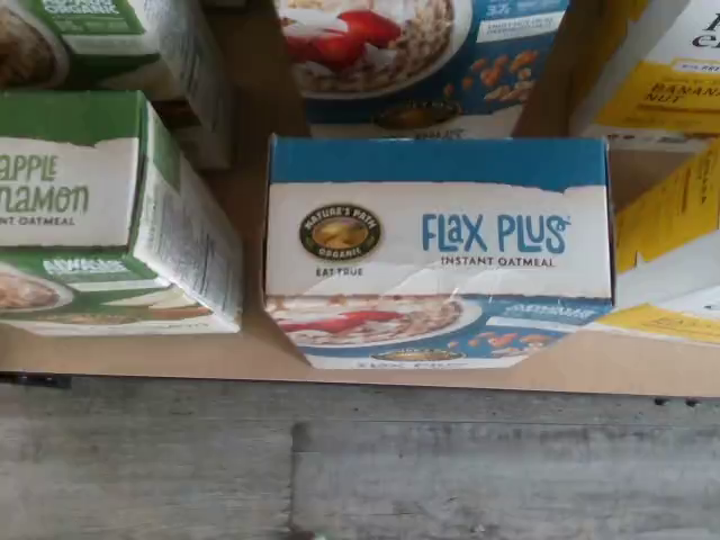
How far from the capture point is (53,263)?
24.7cm

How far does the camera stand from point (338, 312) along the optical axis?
0.253m

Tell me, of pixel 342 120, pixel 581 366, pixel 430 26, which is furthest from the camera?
pixel 581 366

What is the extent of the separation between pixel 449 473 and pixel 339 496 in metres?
0.082

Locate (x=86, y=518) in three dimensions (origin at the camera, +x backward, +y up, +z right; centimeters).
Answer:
(-49.8, -17.2, -20.7)

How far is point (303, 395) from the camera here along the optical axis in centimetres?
50.9

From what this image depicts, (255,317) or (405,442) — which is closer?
(255,317)

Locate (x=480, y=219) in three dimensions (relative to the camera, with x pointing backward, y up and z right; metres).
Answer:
(-0.240, 0.022, 0.040)

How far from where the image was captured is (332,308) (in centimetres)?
24.6

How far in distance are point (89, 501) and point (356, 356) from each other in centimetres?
27.7

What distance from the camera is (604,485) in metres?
0.493

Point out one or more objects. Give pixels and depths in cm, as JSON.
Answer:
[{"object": "green carton", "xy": [84, 215], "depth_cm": 24.5}, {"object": "yellow carton", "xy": [664, 73], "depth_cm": 34.6}]

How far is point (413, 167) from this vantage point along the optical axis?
0.246 m

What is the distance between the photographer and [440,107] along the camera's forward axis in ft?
1.224

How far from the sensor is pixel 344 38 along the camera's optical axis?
29.9 cm

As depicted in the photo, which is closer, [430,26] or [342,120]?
[430,26]

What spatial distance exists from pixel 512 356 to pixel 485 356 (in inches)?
0.61

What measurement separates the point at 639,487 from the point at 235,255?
1.085ft
